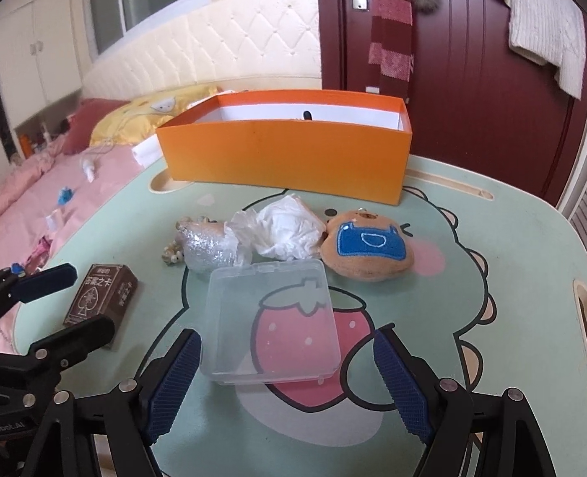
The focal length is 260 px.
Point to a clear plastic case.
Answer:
[270, 321]

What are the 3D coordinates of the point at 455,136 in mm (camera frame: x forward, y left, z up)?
(586, -457, 301)

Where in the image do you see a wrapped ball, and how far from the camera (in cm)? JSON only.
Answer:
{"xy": [207, 246], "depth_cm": 14.4}

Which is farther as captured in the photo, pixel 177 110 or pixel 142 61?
pixel 142 61

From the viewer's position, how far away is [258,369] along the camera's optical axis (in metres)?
0.116

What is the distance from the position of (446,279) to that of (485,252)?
56 mm

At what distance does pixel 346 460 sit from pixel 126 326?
0.151m

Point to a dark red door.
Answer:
[476, 82]

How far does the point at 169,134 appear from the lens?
217 mm

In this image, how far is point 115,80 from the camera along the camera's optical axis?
1.040 meters

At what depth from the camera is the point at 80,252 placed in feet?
0.648

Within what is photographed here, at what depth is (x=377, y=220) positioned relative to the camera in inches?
5.77

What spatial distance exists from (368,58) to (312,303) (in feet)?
2.358

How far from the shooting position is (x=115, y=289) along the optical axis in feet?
0.449

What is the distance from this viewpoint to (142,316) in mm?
141

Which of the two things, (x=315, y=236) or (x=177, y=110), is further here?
(x=177, y=110)

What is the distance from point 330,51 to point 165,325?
769 millimetres

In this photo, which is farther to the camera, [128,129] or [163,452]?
[128,129]

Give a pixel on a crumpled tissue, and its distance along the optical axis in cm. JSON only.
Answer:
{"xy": [287, 229], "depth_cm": 14.3}

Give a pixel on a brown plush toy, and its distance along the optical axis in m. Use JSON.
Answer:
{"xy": [367, 246], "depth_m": 0.133}

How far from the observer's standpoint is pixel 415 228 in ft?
0.609

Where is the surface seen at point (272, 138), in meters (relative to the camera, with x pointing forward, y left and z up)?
(0.194, 0.016, 0.080)
